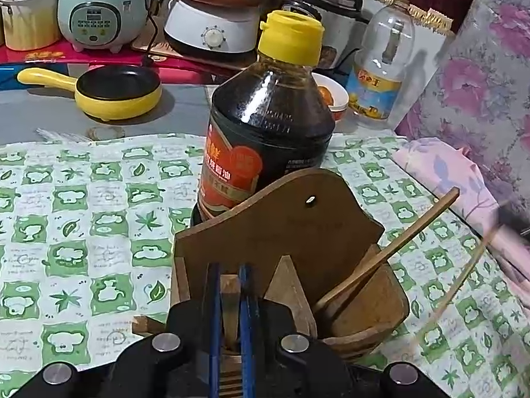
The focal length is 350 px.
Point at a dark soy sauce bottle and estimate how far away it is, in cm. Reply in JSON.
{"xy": [268, 118], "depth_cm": 17.9}
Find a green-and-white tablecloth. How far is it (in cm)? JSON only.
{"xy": [1, 255], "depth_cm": 31.1}
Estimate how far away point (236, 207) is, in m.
0.189
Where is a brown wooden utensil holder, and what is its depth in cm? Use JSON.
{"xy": [286, 243], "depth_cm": 21.1}
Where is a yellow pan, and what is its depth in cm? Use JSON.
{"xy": [109, 89], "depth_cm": 54.6}
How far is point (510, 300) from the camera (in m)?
0.377
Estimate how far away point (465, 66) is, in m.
0.521
